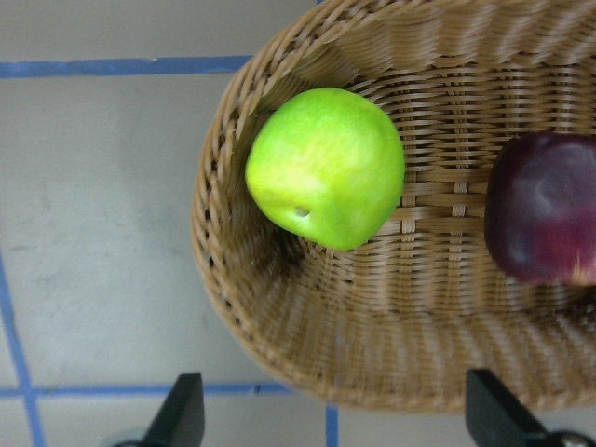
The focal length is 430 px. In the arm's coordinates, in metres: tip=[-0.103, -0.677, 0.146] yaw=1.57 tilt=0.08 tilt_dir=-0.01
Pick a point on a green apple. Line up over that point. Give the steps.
Green apple: at (326, 163)
Where the gripper would land: (317, 270)
Offset right in the image: about 0.003 m
Offset up in the image: about 0.076 m
Image right, in the arm's axes = (cos(yaw), sin(yaw)) = (cos(1.57), sin(1.57)) = (0.001, 1.000)
Image up, in the arm's axes = (-sin(yaw), cos(yaw)) = (-1.000, 0.001)
Move = offset right * image right + offset up * image up = 0.003 * (0.001, 1.000) + 0.076 * (-1.000, 0.001) = (-0.076, 0.003) m
New position = tip + move = (-0.103, -0.677) + (-0.076, 0.003) = (-0.179, -0.674) m
Length of the move = sqrt((-0.076)^2 + 0.003^2) = 0.076 m
Already lined up (within 0.02 m)? 0.076 >= 0.02, so no
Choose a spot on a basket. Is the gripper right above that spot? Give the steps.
Basket: at (379, 325)
Where the gripper would land: (317, 270)
Offset right in the image: about 0.041 m
Offset up in the image: about -0.038 m
Image right, in the arm's axes = (cos(yaw), sin(yaw)) = (cos(1.57), sin(1.57)) = (0.001, 1.000)
Image up, in the arm's axes = (-sin(yaw), cos(yaw)) = (-1.000, 0.001)
Move = offset right * image right + offset up * image up = 0.041 * (0.001, 1.000) + (-0.038) * (-1.000, 0.001) = (0.038, 0.041) m
New position = tip + move = (-0.103, -0.677) + (0.038, 0.041) = (-0.065, -0.636) m
Length of the move = sqrt(0.038^2 + 0.041^2) = 0.056 m
Lined up (within 0.02 m)? 0.056 >= 0.02, so no
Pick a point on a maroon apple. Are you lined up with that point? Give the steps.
Maroon apple: at (541, 193)
Where the gripper would land: (317, 270)
Offset right in the image: about 0.116 m
Offset up in the image: about 0.057 m
Image right, in the arm's axes = (cos(yaw), sin(yaw)) = (cos(1.57), sin(1.57)) = (0.001, 1.000)
Image up, in the arm's axes = (-sin(yaw), cos(yaw)) = (-1.000, 0.001)
Move = offset right * image right + offset up * image up = 0.116 * (0.001, 1.000) + 0.057 * (-1.000, 0.001) = (-0.057, 0.116) m
New position = tip + move = (-0.103, -0.677) + (-0.057, 0.116) = (-0.160, -0.561) m
Length of the move = sqrt((-0.057)^2 + 0.116^2) = 0.129 m
Lined up (within 0.02 m)? 0.129 >= 0.02, so no
